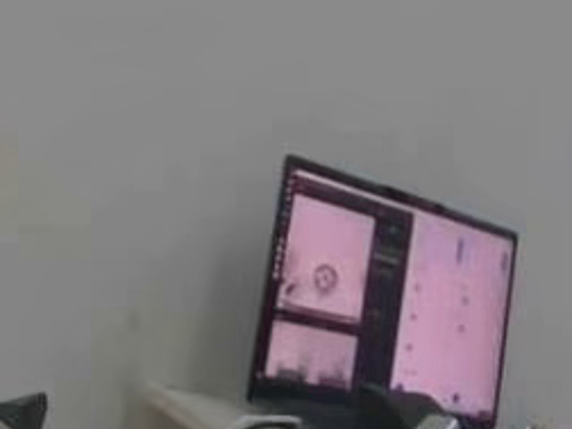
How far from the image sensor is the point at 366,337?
2.719ft

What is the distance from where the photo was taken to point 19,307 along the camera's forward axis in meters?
0.709

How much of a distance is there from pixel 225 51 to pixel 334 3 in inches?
6.29

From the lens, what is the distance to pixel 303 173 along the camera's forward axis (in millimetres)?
789

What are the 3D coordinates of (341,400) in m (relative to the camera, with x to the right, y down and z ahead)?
(0.055, 0.195, 0.799)

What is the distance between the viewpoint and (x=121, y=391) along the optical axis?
76.7 centimetres

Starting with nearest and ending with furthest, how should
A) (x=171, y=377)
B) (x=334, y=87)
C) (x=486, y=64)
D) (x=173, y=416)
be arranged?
1. (x=173, y=416)
2. (x=171, y=377)
3. (x=334, y=87)
4. (x=486, y=64)

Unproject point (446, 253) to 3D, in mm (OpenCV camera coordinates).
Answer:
(181, 45, 910)

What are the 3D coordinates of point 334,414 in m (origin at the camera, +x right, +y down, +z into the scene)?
(0.045, 0.198, 0.753)

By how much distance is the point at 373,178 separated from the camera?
3.091 ft

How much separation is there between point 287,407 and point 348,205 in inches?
8.82

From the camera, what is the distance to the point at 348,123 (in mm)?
920

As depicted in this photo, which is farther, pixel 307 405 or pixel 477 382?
pixel 477 382

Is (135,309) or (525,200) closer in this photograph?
(135,309)

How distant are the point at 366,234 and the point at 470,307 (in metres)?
0.179

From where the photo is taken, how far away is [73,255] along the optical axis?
2.423ft

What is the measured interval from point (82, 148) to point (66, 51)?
99 millimetres

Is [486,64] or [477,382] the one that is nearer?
[477,382]

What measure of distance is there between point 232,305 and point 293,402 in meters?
0.136

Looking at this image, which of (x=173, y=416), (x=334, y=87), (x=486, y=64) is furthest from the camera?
(x=486, y=64)

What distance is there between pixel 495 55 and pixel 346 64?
0.240m

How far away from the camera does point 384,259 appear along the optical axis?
0.852 m

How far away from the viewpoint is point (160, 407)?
0.725 m
